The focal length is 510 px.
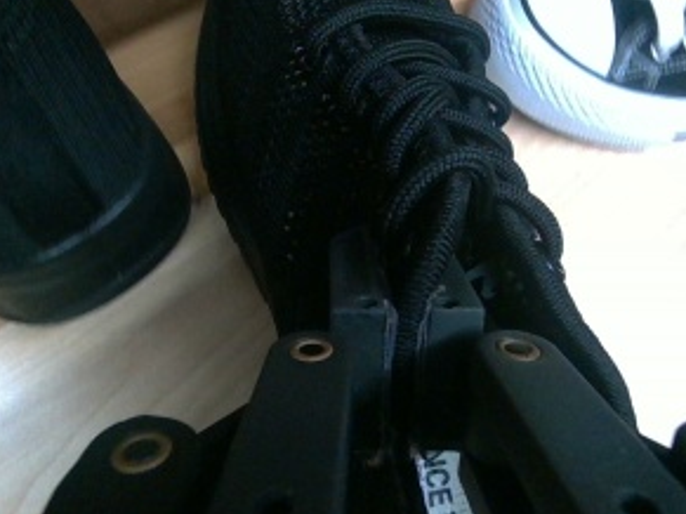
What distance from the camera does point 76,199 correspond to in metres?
0.13

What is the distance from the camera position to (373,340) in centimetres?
8.1

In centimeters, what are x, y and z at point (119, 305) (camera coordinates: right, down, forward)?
(-8.4, 1.8, 19.0)

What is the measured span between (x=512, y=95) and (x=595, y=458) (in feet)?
0.67

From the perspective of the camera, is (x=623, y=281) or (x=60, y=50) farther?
(x=623, y=281)

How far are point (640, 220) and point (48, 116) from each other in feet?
0.79

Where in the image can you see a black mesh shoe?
(345, 111)

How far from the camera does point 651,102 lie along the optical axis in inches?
8.63

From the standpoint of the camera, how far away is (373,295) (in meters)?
0.08

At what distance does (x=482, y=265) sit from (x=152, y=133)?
11.4cm

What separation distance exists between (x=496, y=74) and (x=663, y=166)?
3.92 inches

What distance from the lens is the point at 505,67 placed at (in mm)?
220

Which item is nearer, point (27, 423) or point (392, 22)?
point (392, 22)

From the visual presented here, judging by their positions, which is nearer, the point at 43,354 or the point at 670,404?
the point at 43,354

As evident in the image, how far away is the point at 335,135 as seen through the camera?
11.7 centimetres

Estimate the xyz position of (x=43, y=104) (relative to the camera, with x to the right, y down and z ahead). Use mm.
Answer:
(-69, -35, 116)

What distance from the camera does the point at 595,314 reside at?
220 millimetres

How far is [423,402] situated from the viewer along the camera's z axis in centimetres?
8.5
